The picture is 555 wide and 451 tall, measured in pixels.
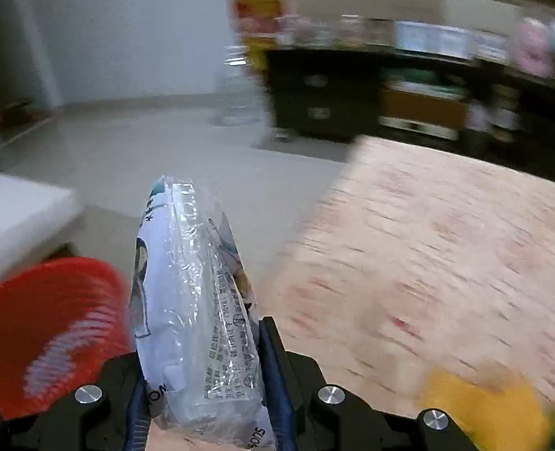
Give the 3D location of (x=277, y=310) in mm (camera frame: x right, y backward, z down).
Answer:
(1, -328, 80)

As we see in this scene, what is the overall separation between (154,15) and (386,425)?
252.1 cm

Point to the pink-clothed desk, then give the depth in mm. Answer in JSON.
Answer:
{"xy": [470, 269], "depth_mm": 347}

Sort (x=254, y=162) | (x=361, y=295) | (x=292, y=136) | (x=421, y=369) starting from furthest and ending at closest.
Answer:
(x=292, y=136) > (x=254, y=162) > (x=361, y=295) > (x=421, y=369)

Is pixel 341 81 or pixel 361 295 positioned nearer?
pixel 361 295

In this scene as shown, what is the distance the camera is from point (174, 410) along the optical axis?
0.077 metres

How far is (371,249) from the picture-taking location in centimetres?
38.6

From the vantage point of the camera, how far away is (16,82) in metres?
3.060

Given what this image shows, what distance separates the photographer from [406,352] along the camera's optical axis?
0.911ft

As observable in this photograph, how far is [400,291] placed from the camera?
1.095 ft

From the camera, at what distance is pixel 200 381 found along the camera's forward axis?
0.079 meters

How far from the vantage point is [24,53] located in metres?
2.701

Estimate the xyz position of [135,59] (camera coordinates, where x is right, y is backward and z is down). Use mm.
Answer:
(-998, -2259, -1265)

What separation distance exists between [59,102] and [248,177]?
9.461ft

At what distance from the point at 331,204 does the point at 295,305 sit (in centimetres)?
17.6

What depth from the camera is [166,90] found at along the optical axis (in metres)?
2.332

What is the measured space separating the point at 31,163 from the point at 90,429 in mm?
2580

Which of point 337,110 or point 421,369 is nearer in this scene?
point 421,369
